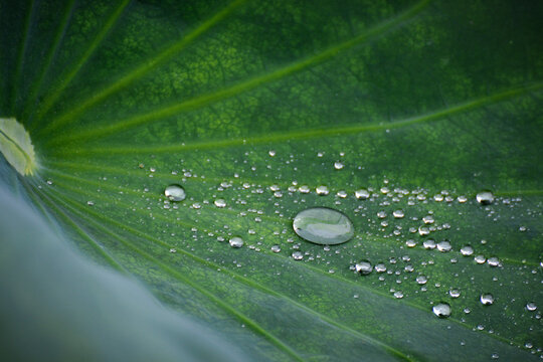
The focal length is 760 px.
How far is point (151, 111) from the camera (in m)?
0.207
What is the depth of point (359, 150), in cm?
20.3
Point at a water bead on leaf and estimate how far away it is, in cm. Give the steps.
Position in the image: (323, 226)
Opposite edges: (293, 221), (353, 230)
Size in pixels = sqrt((353 - 293)^2 + (230 - 221)^2) = 61 px
Actual size ≈ 1.6 cm
Depth = focal length * actual size / size in pixels = 760 * 1.6 / 61 = 19.9 cm
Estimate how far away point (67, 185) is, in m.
0.201
